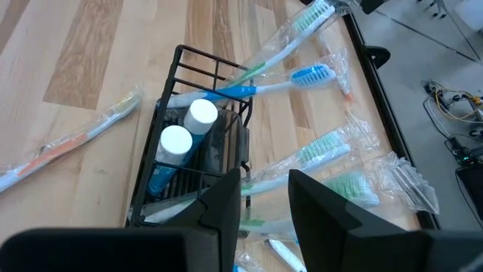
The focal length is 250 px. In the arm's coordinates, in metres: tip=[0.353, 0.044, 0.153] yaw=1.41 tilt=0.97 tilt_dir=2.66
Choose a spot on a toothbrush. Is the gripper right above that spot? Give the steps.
Toothbrush: pixel (312, 75)
Going straight down, the gripper lands at: (182, 235)
Offset right in the image ~ 0.047 m
Offset up in the image ~ 0.088 m
Image right, in the arm's axes = (cos(yaw), sin(yaw)) = (cos(1.41), sin(1.41)) = (0.160, 0.987)
Image up, in the arm's axes = (-sin(yaw), cos(yaw)) = (-0.987, 0.160)
Move = offset right * image right + offset up * image up = 0.047 * (0.160, 0.987) + 0.088 * (-0.987, 0.160) = (-0.079, 0.060) m
New position = tip + move = (0.353, 0.044) + (-0.079, 0.060) = (0.274, 0.104) m
Distance to move = sqrt((-0.079)**2 + 0.060**2) = 0.099 m
Lined up (within 0.02 m)? 0.099 >= 0.02, so no
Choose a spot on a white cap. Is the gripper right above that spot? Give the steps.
White cap: pixel (201, 114)
Going straight down, the gripper lands at: (182, 235)
Offset right in the image ~ -0.018 m, after correcting for the viewing angle (in raw pixels, the point is right of the landing spot)
Offset up in the image ~ 0.071 m
Image right, in the arm's axes = (cos(yaw), sin(yaw)) = (cos(1.41), sin(1.41)) = (0.160, 0.987)
Image up, in the arm's axes = (-sin(yaw), cos(yaw)) = (-0.987, 0.160)
Move = offset right * image right + offset up * image up = -0.018 * (0.160, 0.987) + 0.071 * (-0.987, 0.160) = (-0.073, -0.006) m
New position = tip + move = (0.353, 0.044) + (-0.073, -0.006) = (0.280, 0.038) m
Distance to move = sqrt((-0.073)**2 + (-0.006)**2) = 0.073 m
Lined up (within 0.02 m)? 0.073 >= 0.02, so no
